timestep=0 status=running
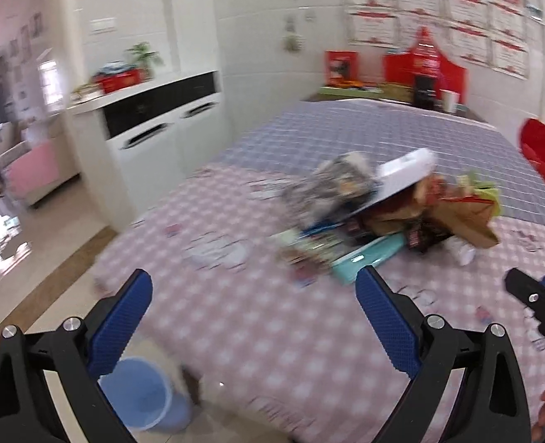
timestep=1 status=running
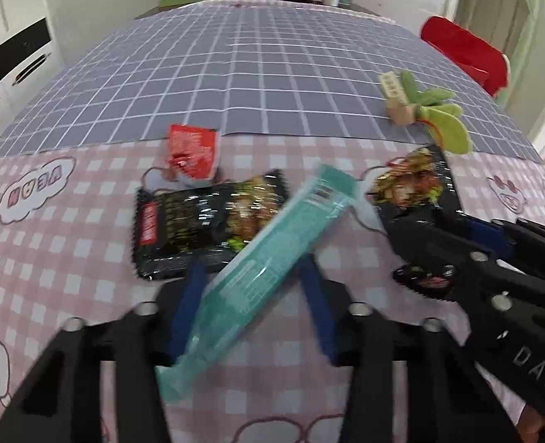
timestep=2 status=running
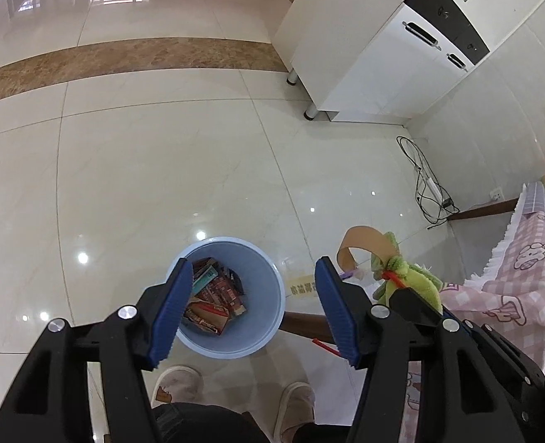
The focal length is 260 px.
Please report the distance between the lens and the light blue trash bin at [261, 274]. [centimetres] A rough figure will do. 56 cm
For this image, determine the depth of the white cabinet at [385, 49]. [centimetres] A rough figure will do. 72 cm
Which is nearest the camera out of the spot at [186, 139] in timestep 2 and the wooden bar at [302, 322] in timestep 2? the wooden bar at [302, 322] in timestep 2
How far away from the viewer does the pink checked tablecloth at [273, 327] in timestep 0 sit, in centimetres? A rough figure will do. 22 cm
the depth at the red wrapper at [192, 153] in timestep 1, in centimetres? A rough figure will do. 15 cm
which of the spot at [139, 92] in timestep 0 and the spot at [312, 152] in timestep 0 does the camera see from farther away the spot at [139, 92] in timestep 0
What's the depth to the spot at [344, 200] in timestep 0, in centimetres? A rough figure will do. 28 cm
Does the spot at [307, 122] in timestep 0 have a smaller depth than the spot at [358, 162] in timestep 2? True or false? true
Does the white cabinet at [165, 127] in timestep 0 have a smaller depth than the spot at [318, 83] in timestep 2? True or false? false
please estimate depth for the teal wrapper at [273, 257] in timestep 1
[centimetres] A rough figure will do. 12 cm
